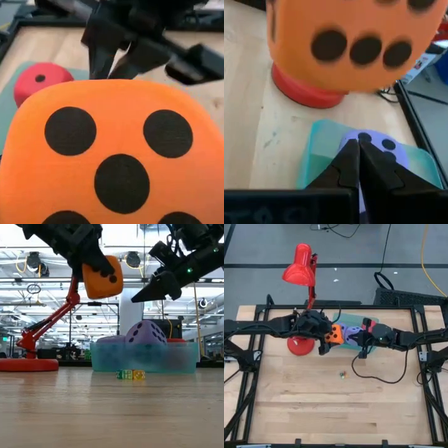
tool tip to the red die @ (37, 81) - 23 cm
